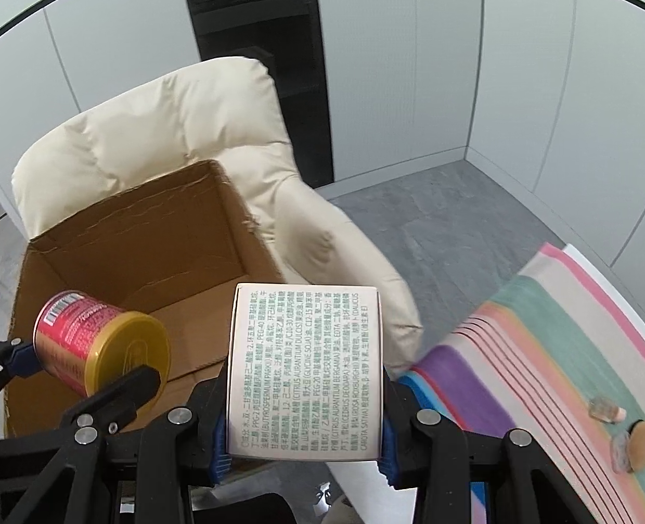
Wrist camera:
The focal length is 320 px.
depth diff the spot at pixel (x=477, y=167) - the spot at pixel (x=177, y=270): 95.3 centimetres
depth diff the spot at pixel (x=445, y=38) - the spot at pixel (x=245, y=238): 60.6 centimetres
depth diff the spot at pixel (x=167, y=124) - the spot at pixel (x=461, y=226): -67.4 centimetres
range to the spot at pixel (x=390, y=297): 33.7 centimetres
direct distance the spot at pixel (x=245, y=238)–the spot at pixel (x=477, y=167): 141.9 centimetres
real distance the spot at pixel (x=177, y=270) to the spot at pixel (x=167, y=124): 25.2 centimetres
